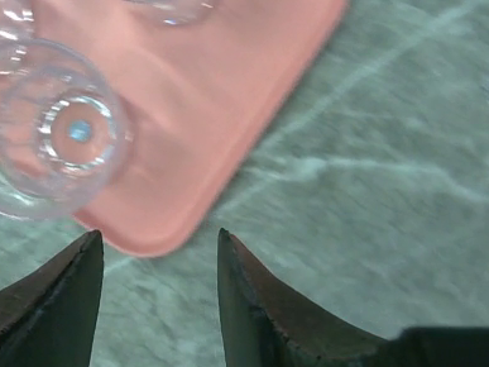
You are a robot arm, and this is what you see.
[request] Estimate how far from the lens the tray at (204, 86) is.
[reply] In this image, the depth of the tray is roughly 30.6 cm.
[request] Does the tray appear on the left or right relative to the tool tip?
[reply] Relative to the end effector, the tray falls on the right.
